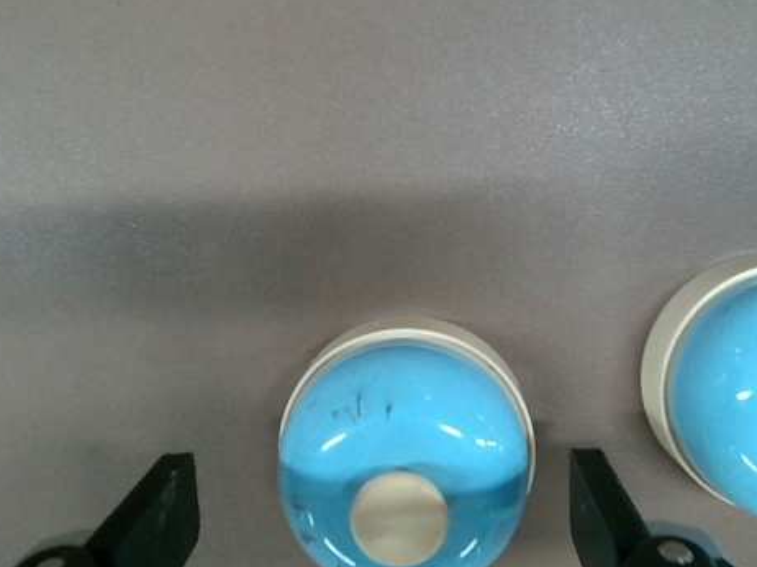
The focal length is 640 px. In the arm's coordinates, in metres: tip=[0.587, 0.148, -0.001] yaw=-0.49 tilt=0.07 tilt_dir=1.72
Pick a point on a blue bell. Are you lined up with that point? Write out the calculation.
Blue bell: pixel (407, 466)
Going straight down, the gripper lands at: (383, 462)
Error right in the picture ≈ 0.009 m
Error up in the picture ≈ 0.016 m
Picture right, in the arm's axes = (cos(yaw), sin(yaw)) = (cos(-0.49), sin(-0.49)) = (0.882, -0.471)
Picture up, in the arm's axes = (-sin(yaw), cos(yaw)) = (0.471, 0.882)
Move = error right * picture right + error up * picture up = 0.009 * (0.882, -0.471) + 0.016 * (0.471, 0.882) = (0.015, 0.010) m
Target = tip + move = (0.587, 0.148) + (0.015, 0.010) = (0.602, 0.158) m
Length of the move = sqrt(0.015^2 + 0.010^2) = 0.018 m
Lined up (within 0.02 m)? 0.018 < 0.02, so yes
